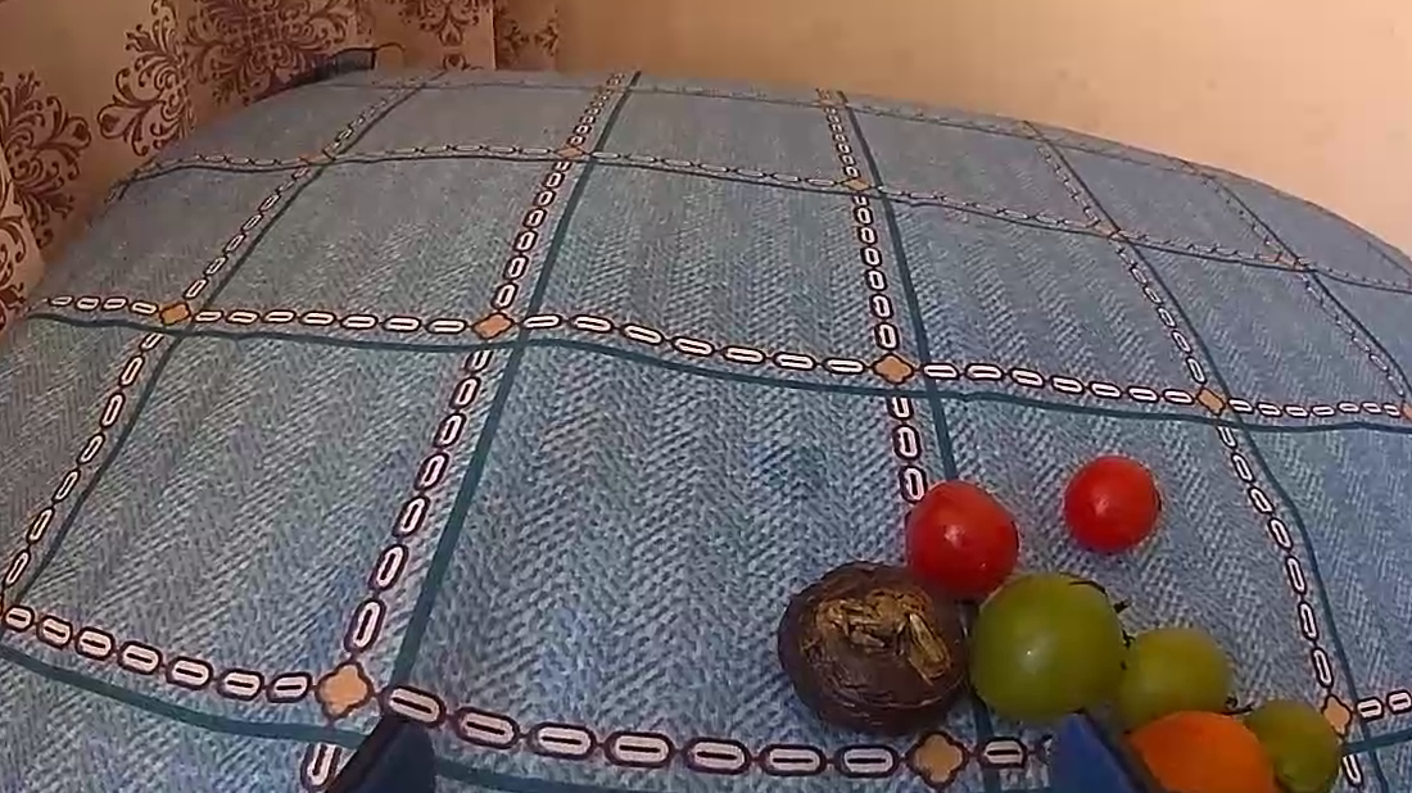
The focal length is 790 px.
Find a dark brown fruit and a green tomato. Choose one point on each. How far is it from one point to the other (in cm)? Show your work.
Dark brown fruit: pixel (867, 642), depth ≈ 15.4 cm
Green tomato: pixel (1045, 635), depth ≈ 15.1 cm
Difference in the image plane ≈ 3.7 cm
Depth difference = 15.4 − 15.1 = 0.3 cm
Straight-line distance = √(difference in the image plane² + depth difference²) = √(3.7² + 0.3²) = 3.7 cm
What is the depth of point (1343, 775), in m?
0.16
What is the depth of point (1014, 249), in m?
0.31
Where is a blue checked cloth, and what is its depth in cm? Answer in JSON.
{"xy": [482, 404], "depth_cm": 21.0}
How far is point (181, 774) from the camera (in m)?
0.13
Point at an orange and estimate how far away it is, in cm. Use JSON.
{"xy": [1209, 757], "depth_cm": 12.7}
